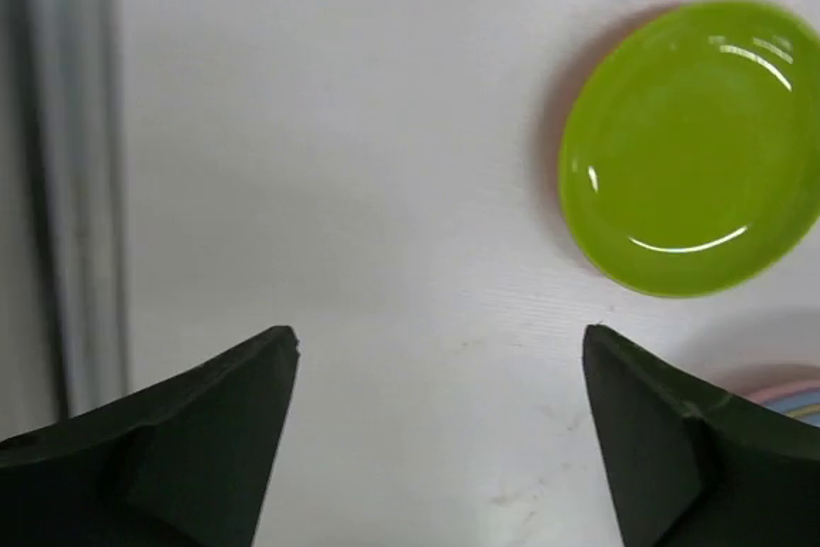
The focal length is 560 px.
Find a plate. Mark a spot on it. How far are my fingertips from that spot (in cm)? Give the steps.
Where the fingertips would meet: pixel (435, 336), depth ≈ 14.9 cm
Plate: pixel (703, 148), depth ≈ 29.9 cm
Ahead = object depth - fingertip depth = 29.9 - 14.9 = 15.0 cm
Right of the fingertips ≈ 13.9 cm
Down from the fingertips ≈ -8.5 cm
Straight-line distance = sqrt(ahead^2 + right^2 + down^2) = sqrt(15.0^2 + 13.9^2 + (-8.5)^2) = 22.1 cm
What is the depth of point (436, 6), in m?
0.272
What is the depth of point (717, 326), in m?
0.346
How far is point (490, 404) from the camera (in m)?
0.360
